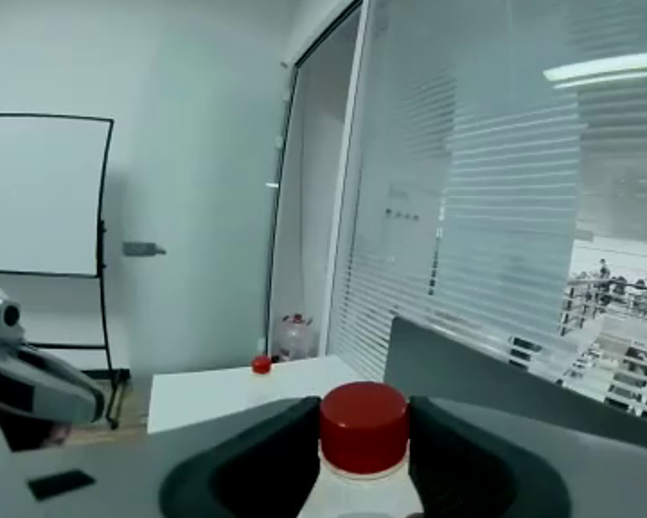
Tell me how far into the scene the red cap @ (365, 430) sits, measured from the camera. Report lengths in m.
0.09
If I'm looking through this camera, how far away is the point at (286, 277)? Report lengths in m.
2.14
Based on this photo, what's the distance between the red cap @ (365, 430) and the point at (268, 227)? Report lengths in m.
1.79
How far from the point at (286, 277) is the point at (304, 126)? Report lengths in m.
1.23
